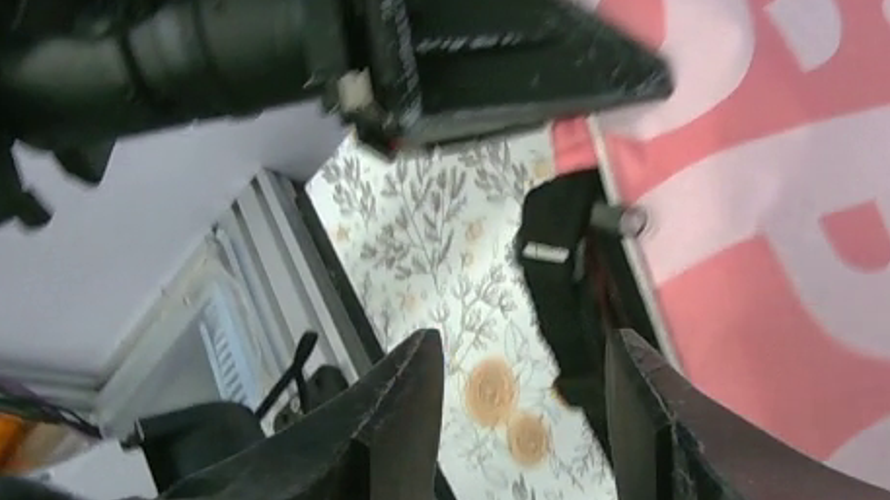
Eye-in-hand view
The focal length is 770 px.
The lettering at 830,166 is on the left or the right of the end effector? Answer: Right
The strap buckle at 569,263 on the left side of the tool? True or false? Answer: False
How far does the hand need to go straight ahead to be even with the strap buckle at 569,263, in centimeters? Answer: 6.6 centimeters
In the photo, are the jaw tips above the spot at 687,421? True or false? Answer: True
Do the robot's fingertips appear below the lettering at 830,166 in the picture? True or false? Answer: True
